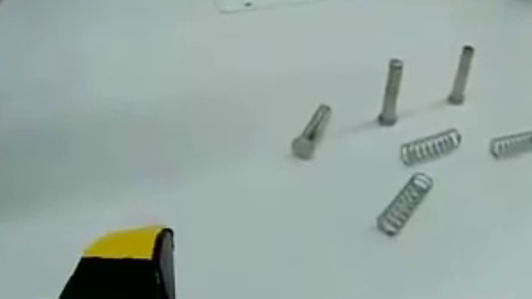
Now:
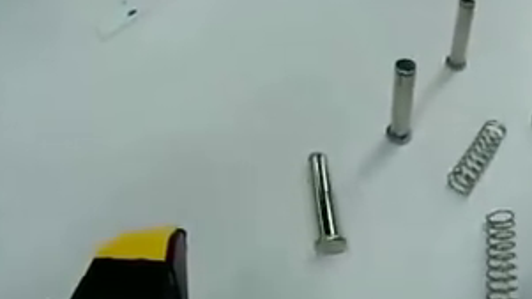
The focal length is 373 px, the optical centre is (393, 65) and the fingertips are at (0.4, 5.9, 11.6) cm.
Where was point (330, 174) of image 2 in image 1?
[328, 120]
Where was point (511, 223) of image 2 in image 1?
[430, 192]
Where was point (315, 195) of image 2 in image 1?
[311, 125]
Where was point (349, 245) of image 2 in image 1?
[314, 155]
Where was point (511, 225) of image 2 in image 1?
[429, 193]
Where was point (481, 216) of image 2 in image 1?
[409, 178]
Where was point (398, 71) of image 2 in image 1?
[391, 67]
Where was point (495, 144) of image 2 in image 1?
[448, 146]
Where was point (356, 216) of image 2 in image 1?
[330, 146]
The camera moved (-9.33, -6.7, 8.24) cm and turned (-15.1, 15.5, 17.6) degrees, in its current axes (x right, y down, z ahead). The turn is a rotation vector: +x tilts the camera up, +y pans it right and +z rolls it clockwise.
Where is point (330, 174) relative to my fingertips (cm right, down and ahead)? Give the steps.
Same point in image 1: (328, 120)
Lens distortion: small
Without the rotation = (328, 120) rotated by (15.1, -15.5, -17.6) degrees = (225, 57)
Disparity in y = 57 − 174 = -117 px
Pixels from centre = 57 − 65 = -8 px
Depth = (focal length × move down − pixels from centre × move ahead) / disparity = (373 × (-6.7) − (-8) × 8.24) / (-117) = (-2499.1 − (-65.92)) / (-117) = -2433.18 / (-117) = 20.8 cm
Right of the camera ≈ -3.6 cm
Down from the camera ≈ 6.3 cm
From the fingertips = (right, down, depth) − fingertips = (-3.6, 6.3, 20.8) − (0.4, 5.9, 11.6) = (-4.0, 0.4, 9.2) cm
Between the fingers? no
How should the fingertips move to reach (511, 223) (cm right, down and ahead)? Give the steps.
Same point in image 1: (430, 192)
Lens distortion: large, but it has little effect on this depth
Without the rotation = (430, 192) rotated by (15.1, -15.5, -17.6) degrees = (350, 89)
Disparity in x = 350 − 511 = -161 px
Pixels from centre = 350 − 393 = -43 px
Depth = (focal length × move right − pixels from centre × move ahead) / disparity = (373 × (-9.33) − (-43) × 8.24) / (-161) = (-3480.09 − (-354.32)) / (-161) = -3125.77 / (-161) = 19.4 cm
Right of the camera ≈ 6.8 cm
Down from the camera ≈ 9.1 cm
From the fingertips = (right, down, depth) − fingertips = (6.8, 9.1, 19.4) − (0.4, 5.9, 11.6) = (6.4, 3.2, 7.8) cm
Between the fingers? no
